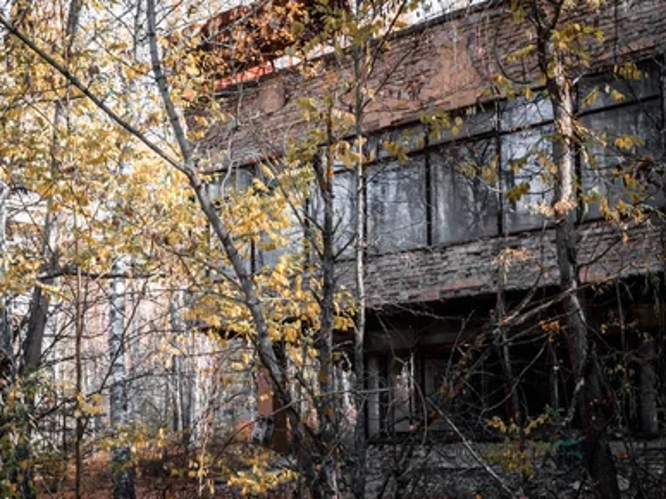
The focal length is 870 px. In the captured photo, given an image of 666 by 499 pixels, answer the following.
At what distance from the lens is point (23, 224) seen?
12795 mm

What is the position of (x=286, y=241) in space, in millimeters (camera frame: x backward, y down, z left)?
(-8715, -77, 462)

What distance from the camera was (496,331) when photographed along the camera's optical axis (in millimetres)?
4640

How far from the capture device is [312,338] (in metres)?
7.97

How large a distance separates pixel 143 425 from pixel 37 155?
9.74 feet

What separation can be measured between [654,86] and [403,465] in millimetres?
8892

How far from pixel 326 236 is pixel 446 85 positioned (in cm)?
883

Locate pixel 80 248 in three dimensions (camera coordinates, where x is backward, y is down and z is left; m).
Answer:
(-8.22, -0.01, 2.35)

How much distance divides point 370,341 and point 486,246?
3848 mm

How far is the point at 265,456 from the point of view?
8.06 m

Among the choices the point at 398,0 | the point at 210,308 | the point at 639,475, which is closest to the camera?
the point at 398,0

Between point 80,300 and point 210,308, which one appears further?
point 210,308

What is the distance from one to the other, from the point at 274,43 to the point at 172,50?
566 centimetres

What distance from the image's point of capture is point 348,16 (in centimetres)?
529

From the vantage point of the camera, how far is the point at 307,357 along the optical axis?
775 cm

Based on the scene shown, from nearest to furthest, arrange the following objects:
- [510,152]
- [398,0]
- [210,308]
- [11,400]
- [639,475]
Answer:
[398,0] → [11,400] → [210,308] → [639,475] → [510,152]

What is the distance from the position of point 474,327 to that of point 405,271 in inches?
74.7

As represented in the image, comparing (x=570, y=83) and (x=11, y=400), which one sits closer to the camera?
(x=11, y=400)

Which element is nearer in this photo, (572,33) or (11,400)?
(572,33)

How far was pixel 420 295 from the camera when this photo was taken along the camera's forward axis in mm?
13860

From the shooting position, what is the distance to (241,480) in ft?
25.3

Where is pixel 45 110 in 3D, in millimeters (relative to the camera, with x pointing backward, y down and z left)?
(-10175, -1590, 3296)

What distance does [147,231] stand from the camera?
8.01 m
